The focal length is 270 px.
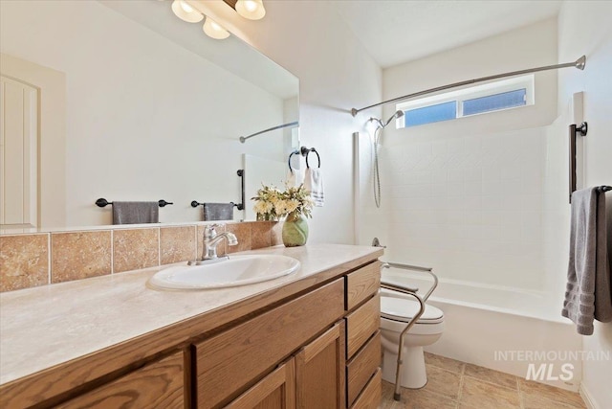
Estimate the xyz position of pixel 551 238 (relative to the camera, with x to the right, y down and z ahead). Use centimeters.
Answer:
(193, 27, 217)

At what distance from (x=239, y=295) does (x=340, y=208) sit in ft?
5.23

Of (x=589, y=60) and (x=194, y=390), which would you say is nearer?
(x=194, y=390)

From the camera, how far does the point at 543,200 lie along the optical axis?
2.25 m

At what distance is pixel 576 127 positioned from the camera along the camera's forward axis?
5.37 ft

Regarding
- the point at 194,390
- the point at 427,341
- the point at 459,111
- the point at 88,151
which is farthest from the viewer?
the point at 459,111

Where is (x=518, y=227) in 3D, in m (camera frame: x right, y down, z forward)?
(1.82, 0.20, 2.36)

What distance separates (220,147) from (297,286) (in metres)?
0.83

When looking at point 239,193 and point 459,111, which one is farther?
point 459,111

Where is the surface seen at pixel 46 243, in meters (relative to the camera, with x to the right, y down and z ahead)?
(-0.73, 0.11, 0.78)

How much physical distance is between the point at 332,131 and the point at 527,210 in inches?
70.4

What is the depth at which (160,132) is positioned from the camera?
42.1 inches

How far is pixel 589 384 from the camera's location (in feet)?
5.01

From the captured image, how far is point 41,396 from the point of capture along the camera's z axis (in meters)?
0.35

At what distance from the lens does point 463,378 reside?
5.89 ft

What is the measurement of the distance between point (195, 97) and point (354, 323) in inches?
47.1

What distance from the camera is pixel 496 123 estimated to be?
2529mm

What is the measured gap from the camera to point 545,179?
224 centimetres

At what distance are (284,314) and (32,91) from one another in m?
0.94

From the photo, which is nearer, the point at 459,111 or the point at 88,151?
the point at 88,151

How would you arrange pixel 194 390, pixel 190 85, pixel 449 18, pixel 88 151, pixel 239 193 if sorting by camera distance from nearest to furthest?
pixel 194 390, pixel 88 151, pixel 190 85, pixel 239 193, pixel 449 18

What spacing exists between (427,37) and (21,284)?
3.12 m

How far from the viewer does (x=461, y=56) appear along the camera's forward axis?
2.68 metres
